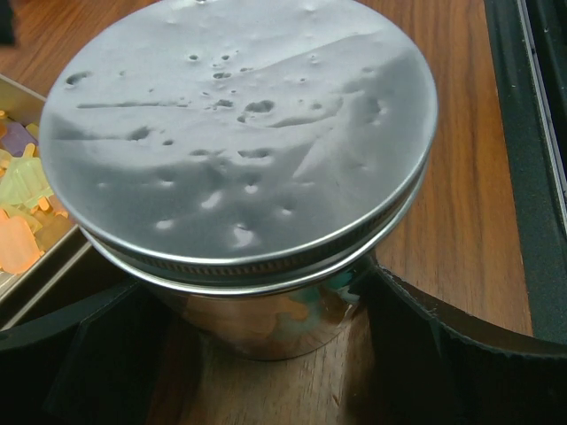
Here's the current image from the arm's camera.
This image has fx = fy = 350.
Prompt: Which lies at the greater depth: the point at [198, 119] or the point at [248, 359]? Tell me briefly.
Response: The point at [248, 359], I'd say.

Prompt: the depth at the point at [286, 308]? Answer in a sentence.
Response: The camera is 7.7 cm from the point at [286, 308].

Prompt: How much distance separates the camera from the point at [439, 286]? Tell me briefly.
Response: Maybe 15.0 cm.

Prompt: Camera-to-point at [291, 51] range? Tell me briefly.
Response: Roughly 7.8 cm from the viewpoint.

Prompt: Distance of the point at [97, 167] from the lens? Tell me briefly.
Response: Somewhere near 6.5 cm.

Prompt: How far is the point at [183, 59] from me, looking through this camera? Answer in a sentence.
Response: The camera is 7.9 cm from the point at [183, 59].

